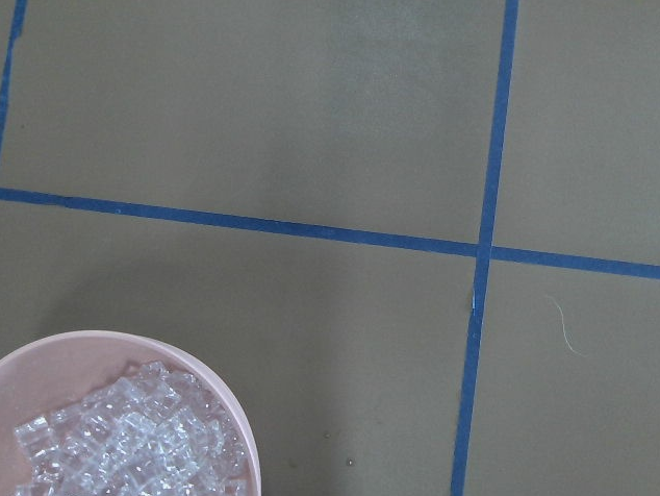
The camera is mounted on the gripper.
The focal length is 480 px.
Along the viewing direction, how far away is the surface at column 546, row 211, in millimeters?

369 millimeters.

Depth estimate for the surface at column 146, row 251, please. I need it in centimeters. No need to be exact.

39 centimeters.

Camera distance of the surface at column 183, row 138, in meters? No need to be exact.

0.39 meters.

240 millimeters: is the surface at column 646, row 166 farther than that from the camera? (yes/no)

Yes.

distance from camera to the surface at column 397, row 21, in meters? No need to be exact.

0.39 meters.

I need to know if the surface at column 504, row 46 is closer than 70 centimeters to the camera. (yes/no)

Yes.

